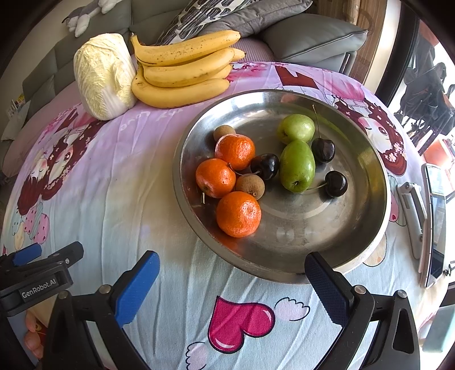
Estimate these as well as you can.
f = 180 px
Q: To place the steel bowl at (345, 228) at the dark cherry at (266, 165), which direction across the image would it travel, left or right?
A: Left
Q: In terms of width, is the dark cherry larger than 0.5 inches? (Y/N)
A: Y
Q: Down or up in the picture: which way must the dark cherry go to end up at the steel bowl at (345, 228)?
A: Down
